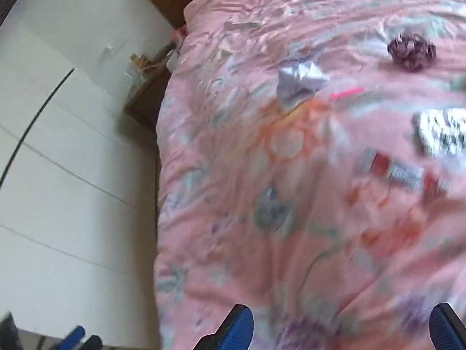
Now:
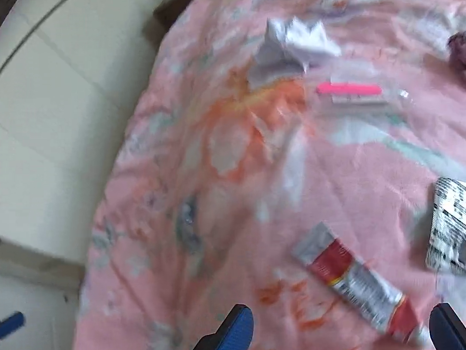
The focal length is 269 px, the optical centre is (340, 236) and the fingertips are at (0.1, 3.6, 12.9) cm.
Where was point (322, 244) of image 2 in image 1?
[371, 158]
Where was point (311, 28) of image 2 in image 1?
[308, 66]
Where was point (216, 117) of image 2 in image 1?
[269, 133]
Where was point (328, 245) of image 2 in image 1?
[374, 156]
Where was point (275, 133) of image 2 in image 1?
[318, 124]
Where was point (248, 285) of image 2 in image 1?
[338, 200]
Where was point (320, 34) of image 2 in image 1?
[314, 69]
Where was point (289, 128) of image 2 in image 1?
[325, 119]
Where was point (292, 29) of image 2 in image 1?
[300, 69]
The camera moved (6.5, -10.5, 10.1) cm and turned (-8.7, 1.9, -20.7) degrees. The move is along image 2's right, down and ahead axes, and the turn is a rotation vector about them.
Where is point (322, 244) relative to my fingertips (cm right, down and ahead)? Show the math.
Same point in image 1: (371, 158)
Lens distortion: small
Without the rotation = (371, 158) rotated by (8.7, -1.9, 20.7) degrees = (398, 128)
Shift in y = 128 - 244 = -116 px
Pixels from centre = 128 - 236 = -108 px
Depth = (focal length * move down - pixels from centre * move ahead) / shift = (269 * (-10.5) - (-108) * 10.1) / (-116) = (-2824.5 - (-1090.8)) / (-116) = -1733.7 / (-116) = 14.9 cm
Right of the camera = (x - centre x) * depth / focal length = (322 - 340) * 14.9 / 269 = -1.0 cm
Down from the camera = (y - centre y) * depth / focal length = (244 - 236) * 14.9 / 269 = 0.4 cm
From the fingertips = (right, down, depth) - fingertips = (-1.0, 0.4, 14.9) - (0.1, 3.6, 12.9) = (-1.1, -3.2, 2.0) cm
Between the fingers? no
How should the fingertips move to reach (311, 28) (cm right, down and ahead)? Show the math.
Same point in image 1: (308, 66)
Lens distortion: too large to triangulate
Depth: about 17.3 cm
Right of the camera: about -2.4 cm
Down from the camera: about -17.4 cm
From the fingertips = (right, down, depth) - fingertips = (-2.4, -17.4, 17.3) - (0.1, 3.6, 12.9) = (-2.5, -21.0, 4.4) cm
Between the fingers? no
